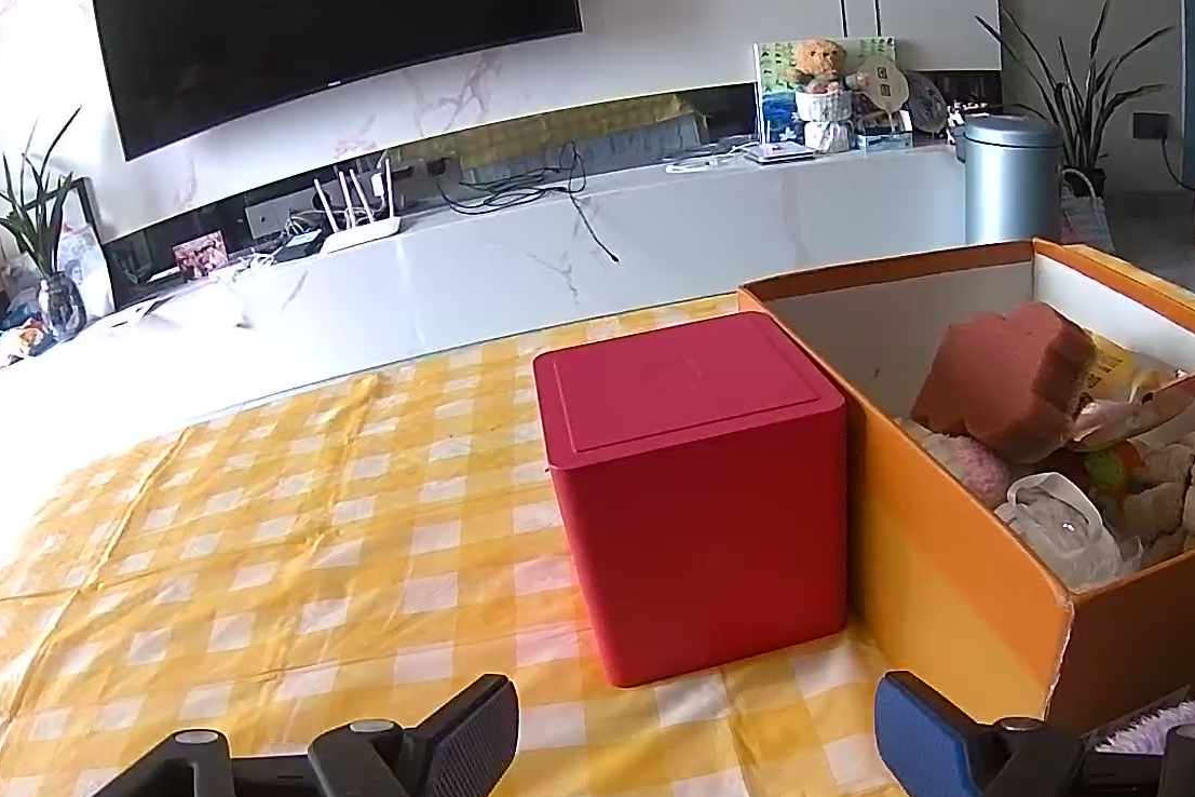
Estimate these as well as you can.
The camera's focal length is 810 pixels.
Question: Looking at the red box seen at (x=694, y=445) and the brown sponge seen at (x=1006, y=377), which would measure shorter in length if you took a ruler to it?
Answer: the brown sponge

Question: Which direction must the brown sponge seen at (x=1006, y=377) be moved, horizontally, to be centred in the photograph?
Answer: left

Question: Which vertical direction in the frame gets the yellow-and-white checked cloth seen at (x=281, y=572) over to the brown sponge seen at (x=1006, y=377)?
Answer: up

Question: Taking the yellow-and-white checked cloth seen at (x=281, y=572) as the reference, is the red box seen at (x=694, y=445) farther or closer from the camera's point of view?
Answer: closer

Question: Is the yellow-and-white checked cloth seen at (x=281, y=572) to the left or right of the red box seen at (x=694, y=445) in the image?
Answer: left

